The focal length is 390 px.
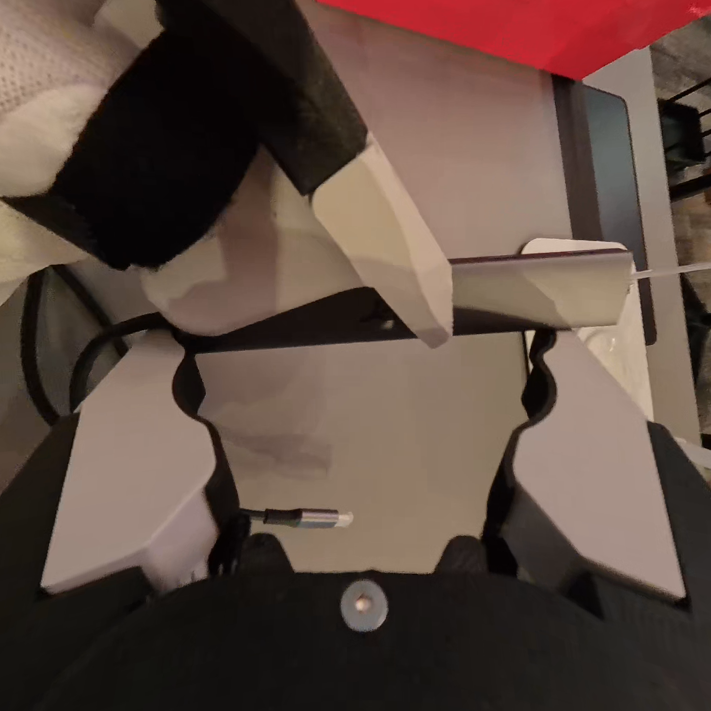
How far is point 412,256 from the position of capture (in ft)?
0.254

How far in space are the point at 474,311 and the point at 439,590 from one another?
7.1cm

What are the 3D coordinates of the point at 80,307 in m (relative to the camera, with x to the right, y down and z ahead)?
(-0.122, -0.022, 0.176)

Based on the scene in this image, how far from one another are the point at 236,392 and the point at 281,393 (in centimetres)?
2.4

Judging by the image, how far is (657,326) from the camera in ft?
1.309

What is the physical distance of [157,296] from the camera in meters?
0.083

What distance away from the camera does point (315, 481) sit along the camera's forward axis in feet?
0.736

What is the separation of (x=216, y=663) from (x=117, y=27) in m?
0.091

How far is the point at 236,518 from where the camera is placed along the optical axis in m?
0.189

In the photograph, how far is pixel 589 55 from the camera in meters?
0.306

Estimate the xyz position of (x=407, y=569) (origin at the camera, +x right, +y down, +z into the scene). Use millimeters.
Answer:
(33, 133, 250)

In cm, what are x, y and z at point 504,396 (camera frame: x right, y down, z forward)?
(11.3, 3.1, 29.4)

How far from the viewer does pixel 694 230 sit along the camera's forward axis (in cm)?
195.6

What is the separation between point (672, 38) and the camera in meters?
1.922

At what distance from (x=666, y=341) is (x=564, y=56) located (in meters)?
0.296

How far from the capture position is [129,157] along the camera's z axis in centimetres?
5.9

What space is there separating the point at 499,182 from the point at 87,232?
30.7 cm

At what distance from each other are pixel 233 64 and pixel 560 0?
0.308m
